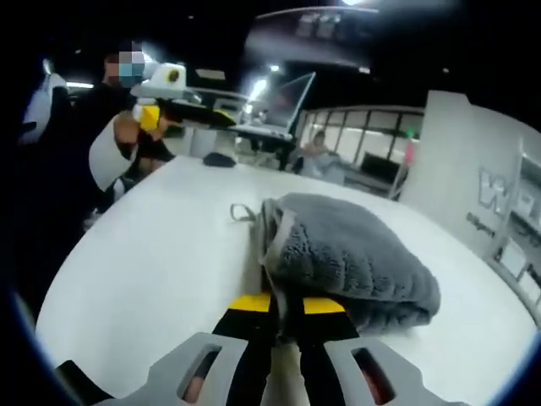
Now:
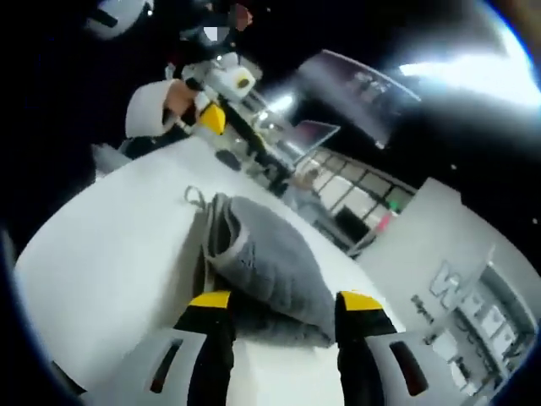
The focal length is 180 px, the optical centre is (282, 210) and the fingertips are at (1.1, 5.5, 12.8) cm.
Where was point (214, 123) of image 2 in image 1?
[149, 121]
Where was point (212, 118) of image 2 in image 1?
[146, 118]
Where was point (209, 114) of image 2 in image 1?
[144, 117]
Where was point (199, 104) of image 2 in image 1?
[136, 116]
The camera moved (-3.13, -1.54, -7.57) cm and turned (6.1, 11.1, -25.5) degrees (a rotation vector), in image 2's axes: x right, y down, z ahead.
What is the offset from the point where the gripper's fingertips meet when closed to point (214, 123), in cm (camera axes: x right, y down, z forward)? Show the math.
Same point in image 1: (149, 121)
Lens distortion: too large to triangulate
Depth by eye ≈ 18.7 cm
Right of the camera ≈ -8.2 cm
Down from the camera ≈ -10.6 cm
From the fingertips = (right, down, depth) - fingertips = (-8.2, -10.6, 18.7) - (1.1, 5.5, 12.8) = (-9.3, -16.1, 5.9) cm
Between the fingers? no
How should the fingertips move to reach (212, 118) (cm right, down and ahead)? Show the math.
Same point in image 1: (146, 118)
Lens distortion: too large to triangulate
Depth by eye ≈ 18.8 cm
Right of the camera ≈ -8.6 cm
Down from the camera ≈ -11.3 cm
From the fingertips = (right, down, depth) - fingertips = (-8.6, -11.3, 18.8) - (1.1, 5.5, 12.8) = (-9.7, -16.8, 6.0) cm
Between the fingers? no
